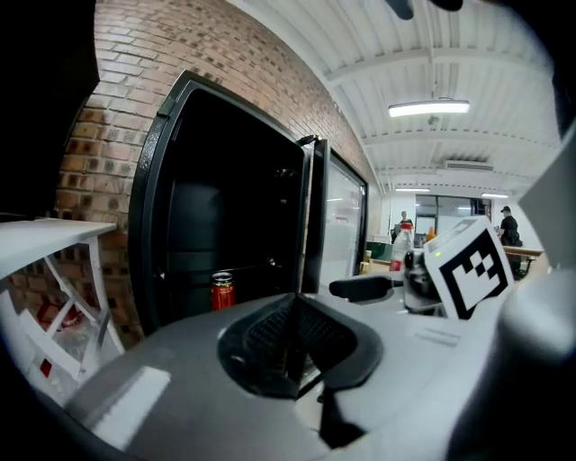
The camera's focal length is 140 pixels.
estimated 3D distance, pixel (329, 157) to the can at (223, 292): 0.473 m
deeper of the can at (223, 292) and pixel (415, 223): pixel (415, 223)
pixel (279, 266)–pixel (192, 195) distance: 0.393 m
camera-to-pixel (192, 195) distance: 0.420 m
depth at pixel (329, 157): 0.379 m
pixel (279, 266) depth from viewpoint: 0.404 m
